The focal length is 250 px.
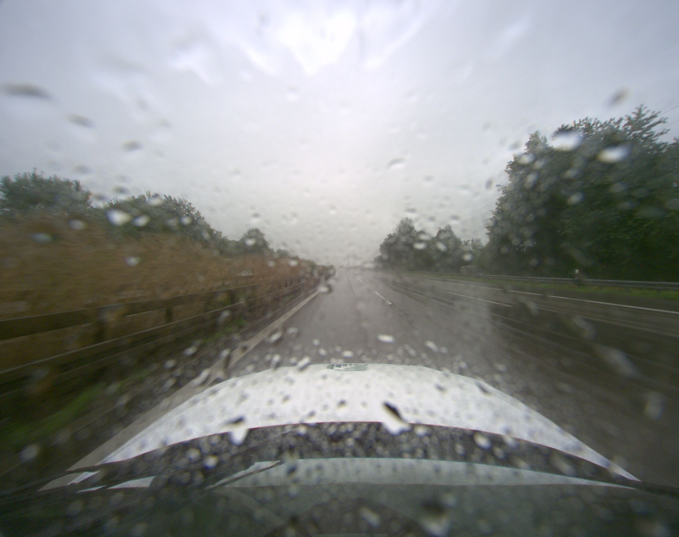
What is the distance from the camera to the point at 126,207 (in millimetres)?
38314

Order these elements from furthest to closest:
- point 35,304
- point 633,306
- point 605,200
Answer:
point 605,200, point 633,306, point 35,304

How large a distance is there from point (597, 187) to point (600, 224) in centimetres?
276

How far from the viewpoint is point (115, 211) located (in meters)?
37.7

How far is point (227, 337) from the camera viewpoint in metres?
5.29

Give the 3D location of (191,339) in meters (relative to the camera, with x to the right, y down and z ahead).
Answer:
(-2.86, 1.35, 4.77)

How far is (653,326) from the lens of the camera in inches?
244

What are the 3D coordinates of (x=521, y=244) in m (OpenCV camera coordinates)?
(21.54, -2.71, 30.84)

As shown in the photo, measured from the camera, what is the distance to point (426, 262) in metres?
60.4

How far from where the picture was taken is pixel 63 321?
2.95 metres

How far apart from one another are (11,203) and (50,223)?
34877mm

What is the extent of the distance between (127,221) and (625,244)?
5377cm

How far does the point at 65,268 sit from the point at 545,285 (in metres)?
23.3

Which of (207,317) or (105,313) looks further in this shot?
(207,317)

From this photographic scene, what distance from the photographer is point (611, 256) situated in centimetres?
2189

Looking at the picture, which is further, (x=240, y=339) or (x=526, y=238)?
(x=526, y=238)

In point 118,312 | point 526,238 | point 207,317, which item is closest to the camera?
point 118,312

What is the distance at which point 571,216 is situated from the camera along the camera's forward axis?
2140cm

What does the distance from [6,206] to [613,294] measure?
47.6m

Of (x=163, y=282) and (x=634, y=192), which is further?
(x=634, y=192)

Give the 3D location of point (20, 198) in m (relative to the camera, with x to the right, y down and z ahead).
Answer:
(-31.66, -6.59, 24.85)

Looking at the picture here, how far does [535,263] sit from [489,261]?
7320 millimetres

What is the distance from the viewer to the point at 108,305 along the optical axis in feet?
11.2
